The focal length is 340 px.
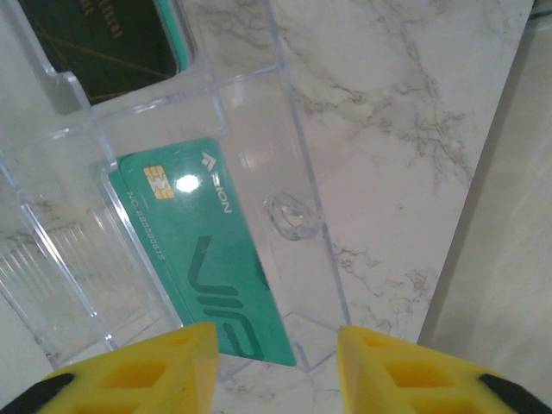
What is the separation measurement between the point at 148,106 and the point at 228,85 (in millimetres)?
45

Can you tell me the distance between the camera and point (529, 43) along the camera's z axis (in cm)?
39.5

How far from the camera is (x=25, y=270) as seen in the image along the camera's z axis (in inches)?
5.81

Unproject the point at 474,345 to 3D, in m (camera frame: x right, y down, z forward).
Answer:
(0.212, 0.145, 0.358)

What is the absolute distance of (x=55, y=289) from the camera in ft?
0.510

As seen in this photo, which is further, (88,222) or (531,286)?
(531,286)

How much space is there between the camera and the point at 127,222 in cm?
16.8

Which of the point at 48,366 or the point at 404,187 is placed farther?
the point at 404,187

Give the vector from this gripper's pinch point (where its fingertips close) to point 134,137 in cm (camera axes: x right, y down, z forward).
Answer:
(-6.9, -7.1, 7.0)

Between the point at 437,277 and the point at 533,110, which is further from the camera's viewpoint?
the point at 533,110

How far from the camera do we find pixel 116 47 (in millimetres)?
149

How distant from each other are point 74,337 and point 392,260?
0.243 metres

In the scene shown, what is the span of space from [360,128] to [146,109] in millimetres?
151

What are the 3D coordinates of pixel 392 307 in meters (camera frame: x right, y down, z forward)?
(0.108, 0.090, 0.313)

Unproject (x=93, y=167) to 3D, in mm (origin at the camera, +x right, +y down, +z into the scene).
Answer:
(-84, -19, 155)

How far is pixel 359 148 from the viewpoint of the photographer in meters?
0.251

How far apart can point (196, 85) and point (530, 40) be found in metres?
0.427

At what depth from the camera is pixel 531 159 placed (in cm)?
36.4

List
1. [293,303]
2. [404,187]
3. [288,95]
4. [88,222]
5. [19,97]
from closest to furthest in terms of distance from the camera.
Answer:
1. [19,97]
2. [88,222]
3. [288,95]
4. [293,303]
5. [404,187]

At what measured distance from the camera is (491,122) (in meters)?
0.356

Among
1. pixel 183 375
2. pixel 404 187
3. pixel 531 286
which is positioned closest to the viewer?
pixel 183 375

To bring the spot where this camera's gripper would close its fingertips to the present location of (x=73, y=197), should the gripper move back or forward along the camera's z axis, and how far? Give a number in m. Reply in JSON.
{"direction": "forward", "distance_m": 0.060}

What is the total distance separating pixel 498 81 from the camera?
0.349m

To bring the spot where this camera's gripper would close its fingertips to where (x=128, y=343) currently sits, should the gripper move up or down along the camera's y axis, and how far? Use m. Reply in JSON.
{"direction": "down", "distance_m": 0.035}

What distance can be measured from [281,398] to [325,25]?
0.262 meters

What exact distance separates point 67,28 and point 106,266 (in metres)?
0.106

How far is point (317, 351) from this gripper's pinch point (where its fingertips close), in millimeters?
192
